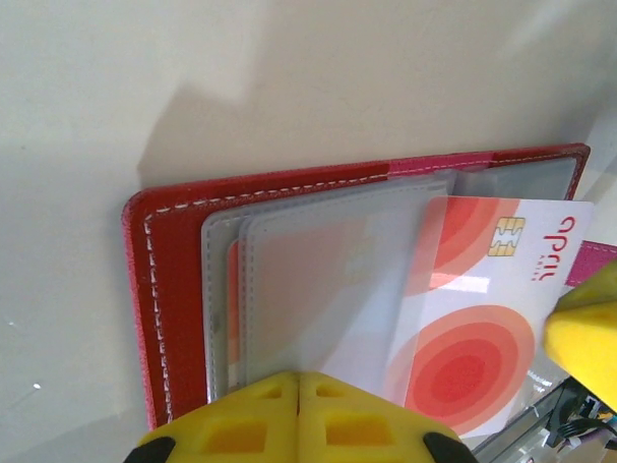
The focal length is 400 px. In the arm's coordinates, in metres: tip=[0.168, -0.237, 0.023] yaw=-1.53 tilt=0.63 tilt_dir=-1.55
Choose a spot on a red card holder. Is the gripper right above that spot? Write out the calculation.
Red card holder: pixel (164, 218)
Going straight down, the gripper lands at: (277, 369)
Error right in the picture ≈ -0.022 m
Error up in the picture ≈ 0.048 m
Picture right, in the arm's axes = (cos(yaw), sin(yaw)) = (cos(-1.53), sin(-1.53)) = (0.041, -0.999)
Picture up, in the arm's axes = (-sin(yaw), cos(yaw)) = (0.999, 0.041)
Move = error right * picture right + error up * picture up = -0.022 * (0.041, -0.999) + 0.048 * (0.999, 0.041) = (0.047, 0.024) m
Goal = tip + move = (0.168, -0.237) + (0.047, 0.024) = (0.215, -0.213) m
Distance to move = sqrt(0.047^2 + 0.024^2) = 0.053 m
Lined up (within 0.02 m)? 0.053 >= 0.02, so no
